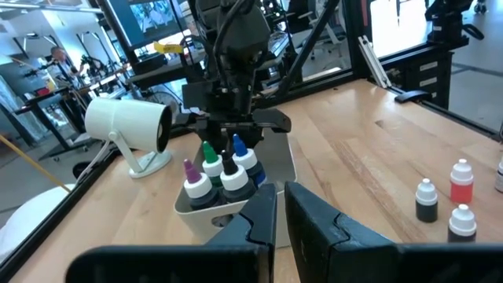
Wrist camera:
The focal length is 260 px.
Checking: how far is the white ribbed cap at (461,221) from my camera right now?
About 20.6 centimetres.
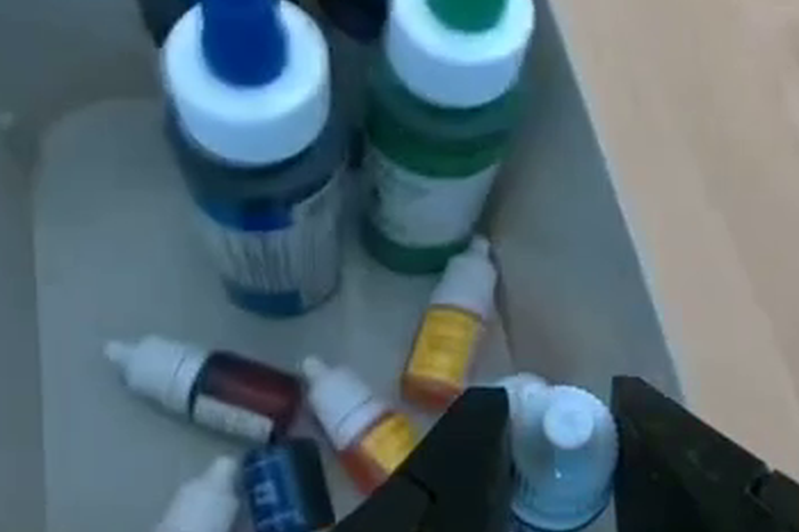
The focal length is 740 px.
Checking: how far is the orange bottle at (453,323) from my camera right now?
About 20.1 centimetres.
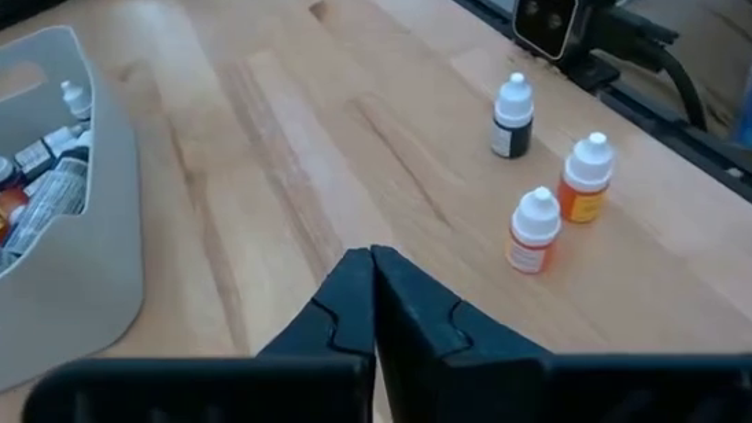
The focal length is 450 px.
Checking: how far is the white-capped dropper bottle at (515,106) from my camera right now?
About 20.5 centimetres.
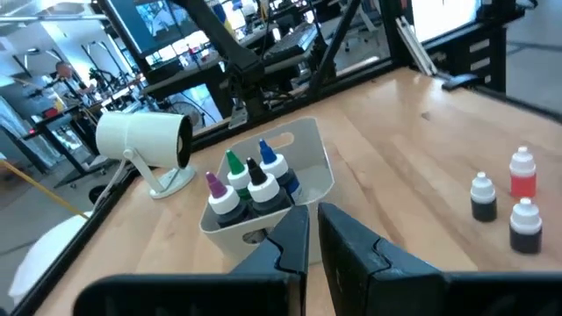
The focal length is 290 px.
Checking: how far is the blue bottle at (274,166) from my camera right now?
About 28.8 centimetres.
